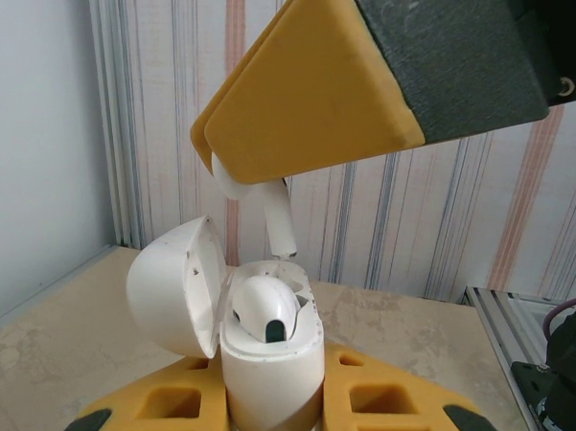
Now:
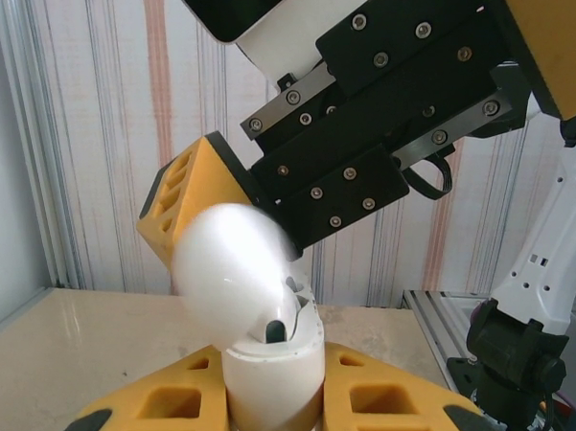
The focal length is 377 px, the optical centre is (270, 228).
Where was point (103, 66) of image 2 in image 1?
[181, 33]
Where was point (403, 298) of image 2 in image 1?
[464, 294]
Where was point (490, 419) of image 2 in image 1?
out of view
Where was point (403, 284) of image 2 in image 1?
[466, 280]
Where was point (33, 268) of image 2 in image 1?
[101, 227]
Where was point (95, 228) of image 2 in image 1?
[160, 193]
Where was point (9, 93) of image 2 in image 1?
[92, 58]
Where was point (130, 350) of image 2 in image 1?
hidden
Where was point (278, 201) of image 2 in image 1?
moved
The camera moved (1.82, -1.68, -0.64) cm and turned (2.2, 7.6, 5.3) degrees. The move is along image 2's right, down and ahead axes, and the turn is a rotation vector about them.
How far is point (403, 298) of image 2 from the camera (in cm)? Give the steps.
Match in image 1: (464, 294)
Lens distortion: small
Without the rotation = (464, 294) rotated by (-2.2, -7.6, -5.3) degrees = (411, 290)
Disparity in x = 411 - 403 = 8 px, too small to triangulate
Estimated depth ≈ 77.1 cm
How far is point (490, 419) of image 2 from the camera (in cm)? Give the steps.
Match in image 1: out of view, so can't triangulate
Estimated depth ≈ 44.0 cm
